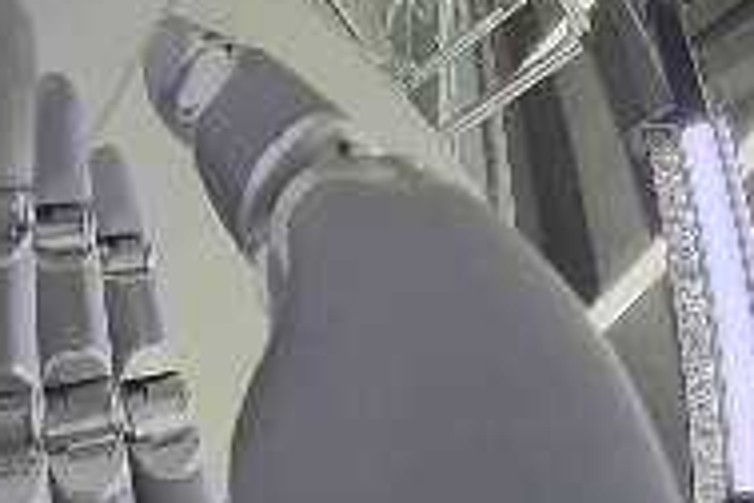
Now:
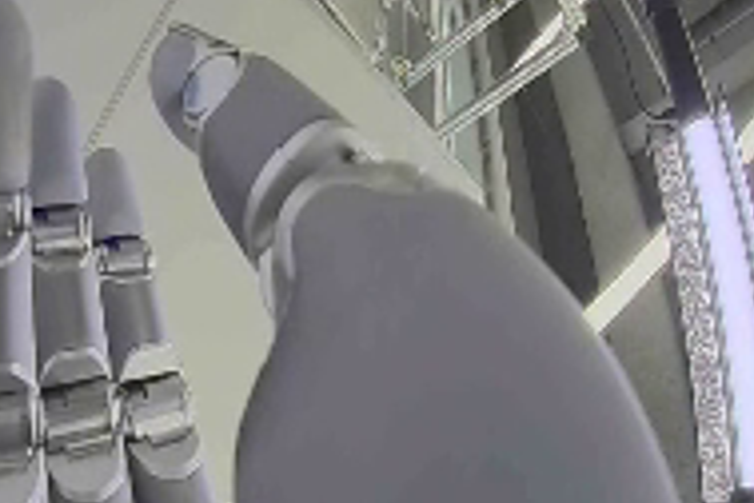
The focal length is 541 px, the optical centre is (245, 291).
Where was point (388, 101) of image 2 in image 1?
[391, 100]
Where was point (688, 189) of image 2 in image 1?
[684, 195]
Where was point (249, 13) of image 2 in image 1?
[251, 9]
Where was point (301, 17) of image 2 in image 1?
[304, 16]
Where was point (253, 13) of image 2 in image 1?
[257, 10]
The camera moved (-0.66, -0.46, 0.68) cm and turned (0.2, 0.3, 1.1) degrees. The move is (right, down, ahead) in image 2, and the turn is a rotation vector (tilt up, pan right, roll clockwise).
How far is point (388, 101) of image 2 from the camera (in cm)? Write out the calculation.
Same point in image 1: (391, 100)
Lens distortion: too large to triangulate
Estimated depth ≈ 120.2 cm
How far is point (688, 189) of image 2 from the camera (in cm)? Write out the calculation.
Same point in image 1: (684, 195)
Lens distortion: too large to triangulate
Estimated depth ≈ 53.8 cm
